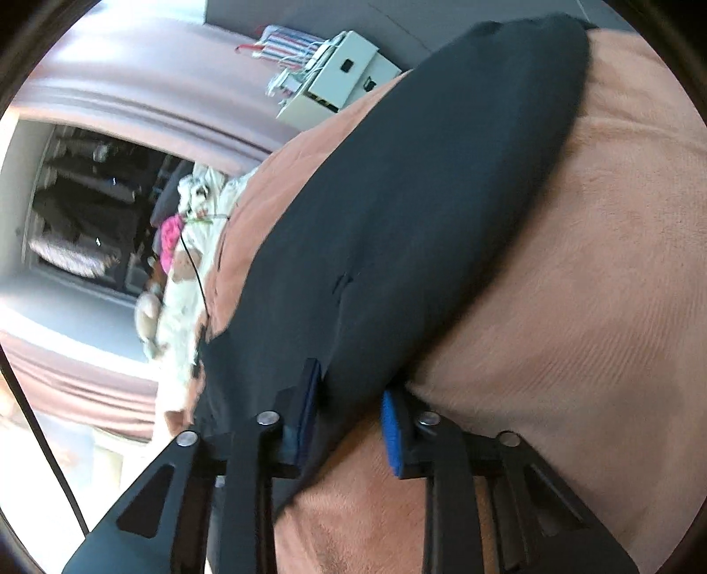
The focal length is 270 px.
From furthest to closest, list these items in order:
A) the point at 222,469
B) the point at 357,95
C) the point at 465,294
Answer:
1. the point at 357,95
2. the point at 465,294
3. the point at 222,469

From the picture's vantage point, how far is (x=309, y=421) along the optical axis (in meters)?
0.083

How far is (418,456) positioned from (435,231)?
0.076 metres

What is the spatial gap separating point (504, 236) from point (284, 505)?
0.184 m

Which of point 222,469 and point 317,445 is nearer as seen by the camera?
point 222,469

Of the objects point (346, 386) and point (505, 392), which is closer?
point (505, 392)

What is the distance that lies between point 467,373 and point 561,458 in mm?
48

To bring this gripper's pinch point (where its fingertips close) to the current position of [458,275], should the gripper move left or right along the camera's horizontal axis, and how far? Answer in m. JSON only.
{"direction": "right", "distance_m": 0.037}

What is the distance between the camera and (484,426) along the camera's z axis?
0.258ft

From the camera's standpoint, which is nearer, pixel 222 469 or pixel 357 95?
pixel 222 469

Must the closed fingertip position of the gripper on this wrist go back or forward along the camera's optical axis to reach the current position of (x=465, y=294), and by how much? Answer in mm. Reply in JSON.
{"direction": "back", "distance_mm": 33}

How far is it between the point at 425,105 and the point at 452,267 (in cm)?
9.8

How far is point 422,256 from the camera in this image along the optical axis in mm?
98

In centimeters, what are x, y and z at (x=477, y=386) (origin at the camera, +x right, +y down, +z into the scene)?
(4.4, 3.2, 8.7)

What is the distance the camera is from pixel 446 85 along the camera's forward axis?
11.2 cm

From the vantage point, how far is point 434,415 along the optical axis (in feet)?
0.259

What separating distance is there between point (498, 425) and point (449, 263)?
5.9 cm

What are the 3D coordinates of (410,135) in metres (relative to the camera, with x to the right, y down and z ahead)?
(0.031, -0.084, 0.124)

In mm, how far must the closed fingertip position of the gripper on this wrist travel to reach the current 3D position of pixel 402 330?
41

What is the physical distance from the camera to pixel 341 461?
113mm

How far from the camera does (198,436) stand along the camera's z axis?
6.7 cm

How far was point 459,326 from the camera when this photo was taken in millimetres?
99

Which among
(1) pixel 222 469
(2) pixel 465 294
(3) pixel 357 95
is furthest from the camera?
(3) pixel 357 95

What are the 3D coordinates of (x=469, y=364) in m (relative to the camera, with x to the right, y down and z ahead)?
(0.043, 0.025, 0.092)

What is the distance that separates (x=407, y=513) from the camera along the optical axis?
0.258 ft

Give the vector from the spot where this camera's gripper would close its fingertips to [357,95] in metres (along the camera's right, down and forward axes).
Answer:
(0.021, -0.838, 0.759)

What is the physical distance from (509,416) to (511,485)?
0.028 meters
